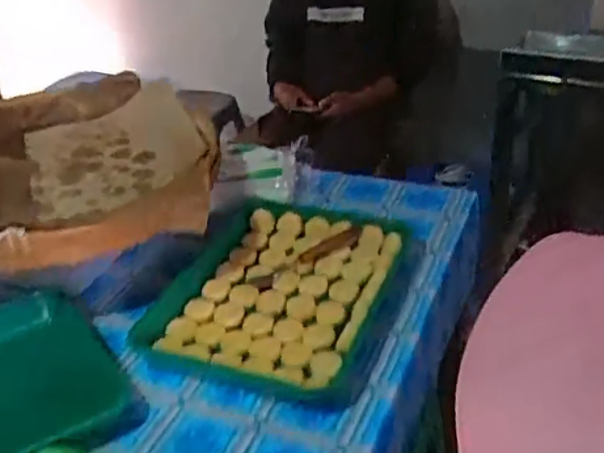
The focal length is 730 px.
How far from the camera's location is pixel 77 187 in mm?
1045

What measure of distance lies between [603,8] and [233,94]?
152.1cm

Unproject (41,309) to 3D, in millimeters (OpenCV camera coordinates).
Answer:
(-335, 107, 930)

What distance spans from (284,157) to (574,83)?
0.685 meters

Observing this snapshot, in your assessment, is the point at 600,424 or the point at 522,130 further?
the point at 522,130

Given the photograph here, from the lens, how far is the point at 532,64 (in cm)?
141.8

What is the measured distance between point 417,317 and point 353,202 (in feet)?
0.830

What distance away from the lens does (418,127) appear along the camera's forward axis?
143.9cm

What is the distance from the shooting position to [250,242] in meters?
1.062

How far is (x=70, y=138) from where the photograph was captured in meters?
1.177

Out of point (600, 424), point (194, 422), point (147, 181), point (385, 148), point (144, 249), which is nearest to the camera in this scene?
point (600, 424)

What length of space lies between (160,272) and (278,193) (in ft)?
0.769

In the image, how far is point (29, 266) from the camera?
34.70 inches

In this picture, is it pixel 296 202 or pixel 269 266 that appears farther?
pixel 296 202

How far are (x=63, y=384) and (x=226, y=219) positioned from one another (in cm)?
31.6

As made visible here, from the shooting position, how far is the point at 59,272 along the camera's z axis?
92.1cm

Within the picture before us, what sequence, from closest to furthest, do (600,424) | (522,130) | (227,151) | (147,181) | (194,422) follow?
1. (600,424)
2. (194,422)
3. (147,181)
4. (227,151)
5. (522,130)

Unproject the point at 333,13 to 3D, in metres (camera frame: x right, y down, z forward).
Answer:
(0.087, -0.587, 2.013)

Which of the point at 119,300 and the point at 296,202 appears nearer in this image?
the point at 119,300

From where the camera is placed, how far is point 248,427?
785 mm

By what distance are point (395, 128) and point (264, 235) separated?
46.6 centimetres

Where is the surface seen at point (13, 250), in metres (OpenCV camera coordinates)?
(-0.339, 0.028, 0.848)

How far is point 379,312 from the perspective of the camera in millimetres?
878
